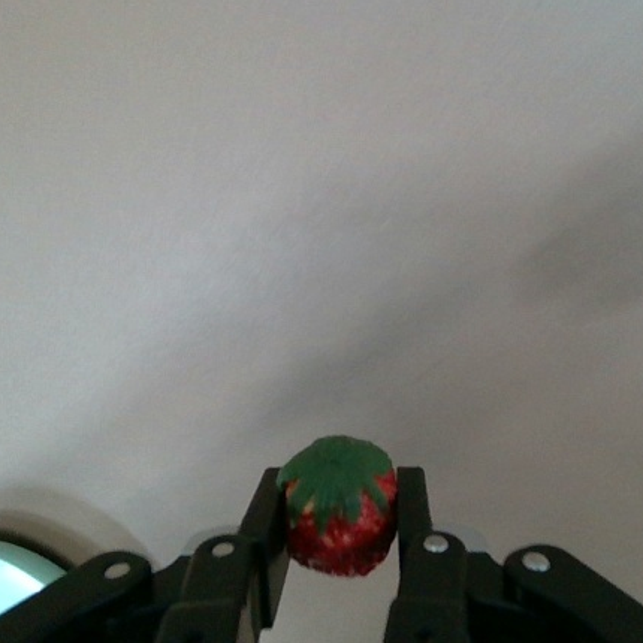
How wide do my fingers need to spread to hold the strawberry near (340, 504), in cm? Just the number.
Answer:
2.7
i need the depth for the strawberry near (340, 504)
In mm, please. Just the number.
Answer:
137
